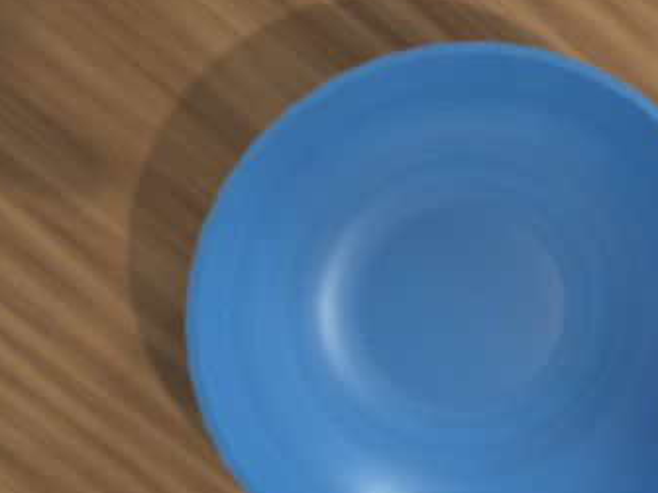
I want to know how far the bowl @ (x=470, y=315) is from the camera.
29.1 cm.
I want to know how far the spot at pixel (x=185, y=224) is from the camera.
30.0 cm.
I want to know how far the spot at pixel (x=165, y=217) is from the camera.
30.0 cm.
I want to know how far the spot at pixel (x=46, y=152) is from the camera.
30.0 cm.
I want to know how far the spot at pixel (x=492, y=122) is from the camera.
27.0 cm.
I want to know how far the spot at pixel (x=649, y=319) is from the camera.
27.6 cm.
